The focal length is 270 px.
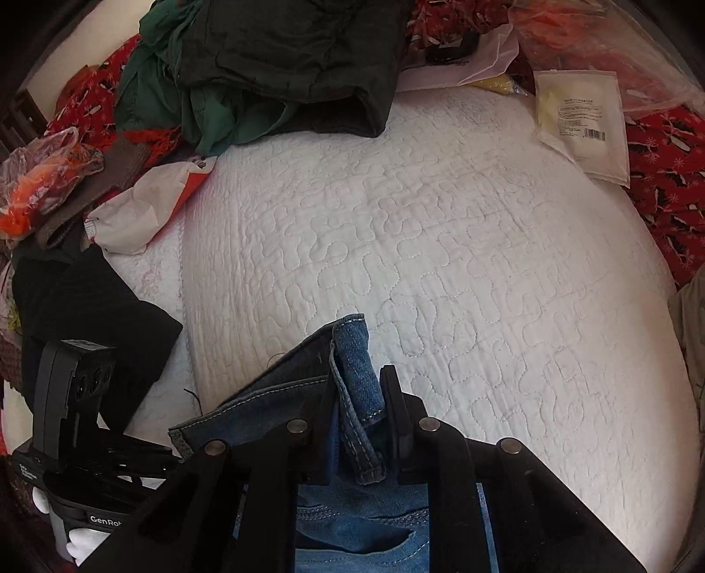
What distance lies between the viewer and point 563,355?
16.4 cm

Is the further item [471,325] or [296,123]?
[296,123]

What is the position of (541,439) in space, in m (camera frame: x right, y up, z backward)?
(0.130, -0.097, -0.144)

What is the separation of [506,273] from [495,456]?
0.166 m

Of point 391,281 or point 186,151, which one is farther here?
point 186,151

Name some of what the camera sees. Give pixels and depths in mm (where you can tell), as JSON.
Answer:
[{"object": "black garment", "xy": [88, 300]}, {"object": "mattress", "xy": [441, 265], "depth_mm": 202}, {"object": "jeans", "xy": [353, 353]}, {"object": "white packet", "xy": [582, 119]}]

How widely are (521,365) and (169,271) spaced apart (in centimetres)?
40.0

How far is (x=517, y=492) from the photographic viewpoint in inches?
1.85

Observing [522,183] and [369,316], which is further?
[522,183]

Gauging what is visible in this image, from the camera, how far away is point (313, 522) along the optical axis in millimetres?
113

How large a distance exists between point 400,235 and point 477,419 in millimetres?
153

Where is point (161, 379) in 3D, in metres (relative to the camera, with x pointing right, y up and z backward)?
(-0.232, -0.089, -0.246)

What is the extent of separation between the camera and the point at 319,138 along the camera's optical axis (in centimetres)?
29.1

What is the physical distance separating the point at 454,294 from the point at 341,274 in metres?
0.087

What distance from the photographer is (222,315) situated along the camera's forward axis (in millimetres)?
233

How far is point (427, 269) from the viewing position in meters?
0.201

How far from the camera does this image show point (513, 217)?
21.4 centimetres

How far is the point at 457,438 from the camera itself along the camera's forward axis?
0.223ft
